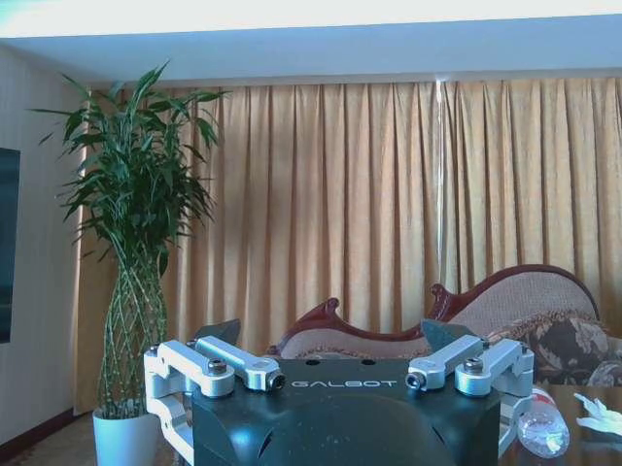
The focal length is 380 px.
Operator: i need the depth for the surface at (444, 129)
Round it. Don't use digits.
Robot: Two hundred sixty-three centimetres.
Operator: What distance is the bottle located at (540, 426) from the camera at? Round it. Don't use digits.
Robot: Fifty-two centimetres.
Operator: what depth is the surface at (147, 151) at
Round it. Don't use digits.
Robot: One hundred ninety centimetres.
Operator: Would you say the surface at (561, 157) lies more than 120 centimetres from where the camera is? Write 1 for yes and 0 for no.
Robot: 1
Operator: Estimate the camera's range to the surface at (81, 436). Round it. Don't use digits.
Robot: Two hundred thirty-eight centimetres.
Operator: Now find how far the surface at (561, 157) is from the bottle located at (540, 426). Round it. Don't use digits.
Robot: Two hundred sixty-one centimetres.
